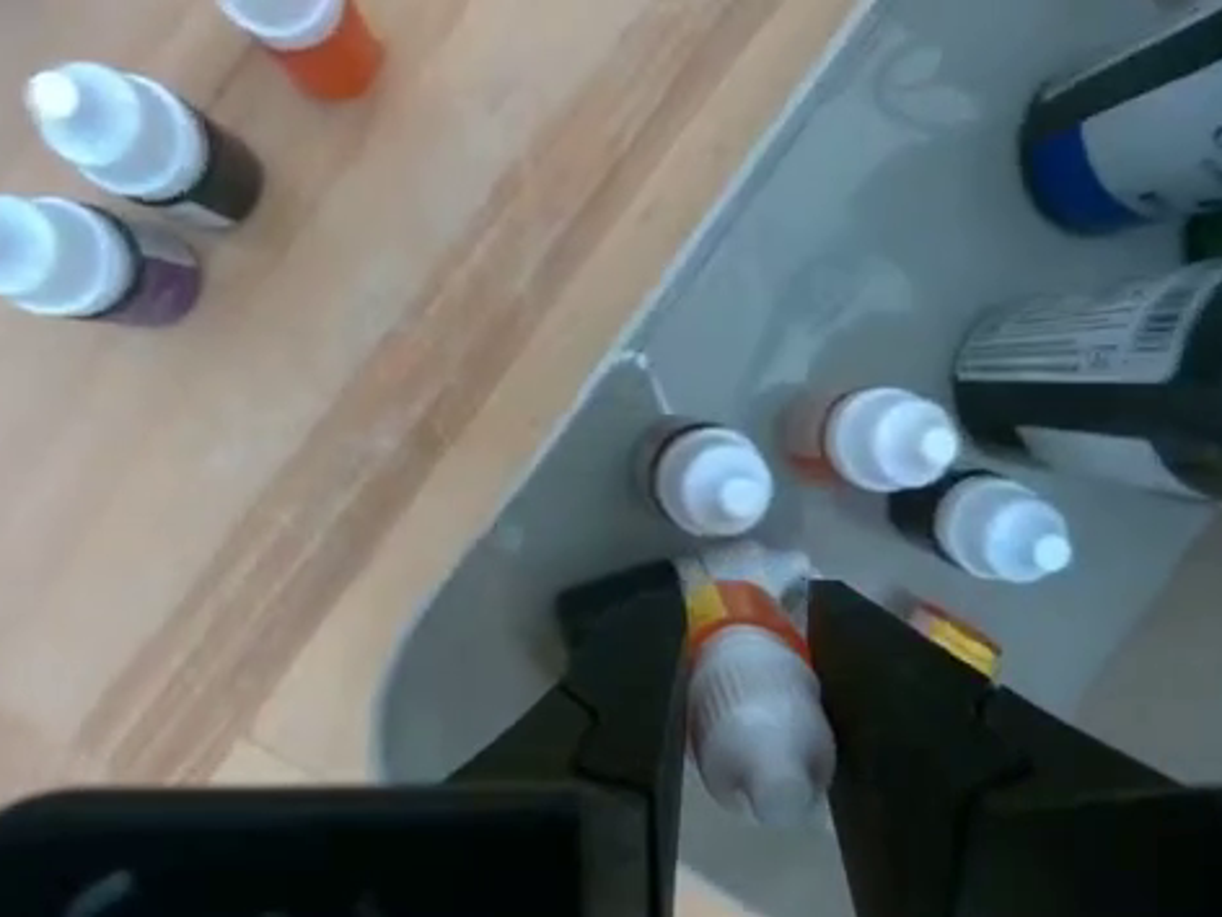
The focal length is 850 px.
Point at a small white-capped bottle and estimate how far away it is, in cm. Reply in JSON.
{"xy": [76, 262], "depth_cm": 12.2}
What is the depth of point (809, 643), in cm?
9.6
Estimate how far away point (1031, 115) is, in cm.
16.7
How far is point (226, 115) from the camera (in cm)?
15.6
